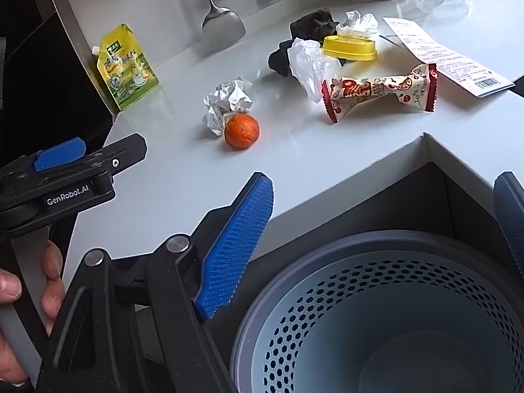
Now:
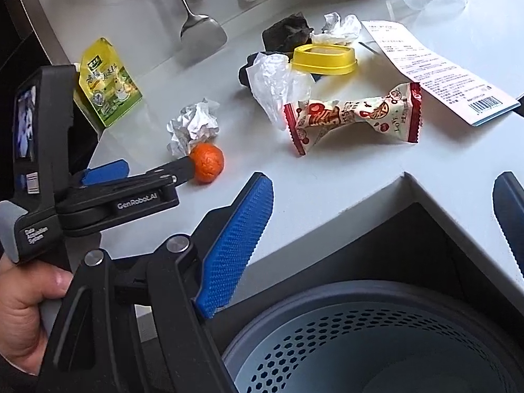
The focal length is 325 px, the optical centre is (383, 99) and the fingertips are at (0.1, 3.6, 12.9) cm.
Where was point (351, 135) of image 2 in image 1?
[378, 105]
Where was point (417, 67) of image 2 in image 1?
[431, 56]
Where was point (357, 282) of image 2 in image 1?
[379, 232]
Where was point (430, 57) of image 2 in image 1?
[440, 49]
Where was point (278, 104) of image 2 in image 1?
[318, 78]
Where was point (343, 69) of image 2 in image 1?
[366, 56]
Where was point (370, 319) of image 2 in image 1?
[388, 271]
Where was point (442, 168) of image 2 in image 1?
[454, 129]
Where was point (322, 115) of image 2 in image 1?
[355, 88]
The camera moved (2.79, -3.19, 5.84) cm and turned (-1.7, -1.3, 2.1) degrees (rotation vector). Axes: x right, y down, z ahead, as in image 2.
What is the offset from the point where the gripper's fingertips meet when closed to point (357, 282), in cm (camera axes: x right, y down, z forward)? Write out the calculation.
Same point in image 1: (379, 232)
Lens distortion: too large to triangulate
Depth ≈ 23.2 cm
Right of the camera ≈ -2.1 cm
Down from the camera ≈ 14.8 cm
Offset = (right, down, depth) - fingertips = (-2.1, 14.8, 23.2) - (0.1, 3.6, 12.9) = (-2.2, 11.2, 10.3) cm
Between the fingers? no
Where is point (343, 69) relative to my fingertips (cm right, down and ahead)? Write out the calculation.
Same point in image 1: (366, 56)
Lens distortion: small
Without the rotation = (366, 56) rotated by (1.7, 1.3, -2.1) degrees = (372, 47)
Disparity in x = 372 - 343 = 29 px
Pixels from centre = 372 - 383 = -11 px
Depth = (focal length * move right - pixels from centre * move ahead) / disparity = (325 * 2.79 - (-11) * 5.84) / 29 = (906.75 - (-64.24)) / 29 = 970.99 / 29 = 33.5 cm
Right of the camera = (x - centre x) * depth / focal length = (343 - 383) * 33.5 / 325 = -4.1 cm
Down from the camera = (y - centre y) * depth / focal length = (69 - 99) * 33.5 / 325 = -3.1 cm
Offset = (right, down, depth) - fingertips = (-4.1, -3.1, 33.5) - (0.1, 3.6, 12.9) = (-4.2, -6.7, 20.6) cm
Between the fingers? no
